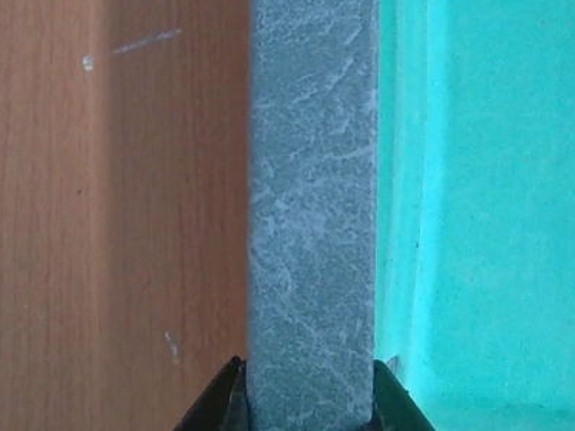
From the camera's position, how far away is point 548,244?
139 mm

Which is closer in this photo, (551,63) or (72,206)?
(551,63)

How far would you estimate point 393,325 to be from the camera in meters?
0.142

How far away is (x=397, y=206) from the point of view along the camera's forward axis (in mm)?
139

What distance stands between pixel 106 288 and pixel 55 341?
24 mm

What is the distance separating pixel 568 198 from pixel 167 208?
110 millimetres

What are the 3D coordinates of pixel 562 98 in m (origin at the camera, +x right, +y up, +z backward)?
(0.068, 0.029, -0.136)

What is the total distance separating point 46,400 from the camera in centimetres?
17.7

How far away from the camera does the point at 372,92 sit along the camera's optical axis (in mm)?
72

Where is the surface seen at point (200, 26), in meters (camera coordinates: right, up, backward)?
(-0.026, 0.056, -0.165)

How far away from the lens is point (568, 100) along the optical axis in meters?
0.136

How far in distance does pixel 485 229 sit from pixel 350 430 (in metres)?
0.083

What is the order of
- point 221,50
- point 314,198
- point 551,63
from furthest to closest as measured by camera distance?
1. point 221,50
2. point 551,63
3. point 314,198

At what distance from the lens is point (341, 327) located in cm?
7.5

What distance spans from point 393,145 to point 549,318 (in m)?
0.058

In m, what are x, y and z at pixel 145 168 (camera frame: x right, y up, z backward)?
(-0.043, 0.014, -0.169)

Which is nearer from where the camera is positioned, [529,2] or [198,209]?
[529,2]

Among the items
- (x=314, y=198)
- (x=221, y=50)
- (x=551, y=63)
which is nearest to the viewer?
(x=314, y=198)

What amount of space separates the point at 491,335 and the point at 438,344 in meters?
0.013

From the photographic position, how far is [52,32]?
17.6 cm

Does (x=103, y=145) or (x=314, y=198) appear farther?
(x=103, y=145)

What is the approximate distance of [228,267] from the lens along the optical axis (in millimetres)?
164

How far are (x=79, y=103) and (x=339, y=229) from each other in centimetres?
12.8
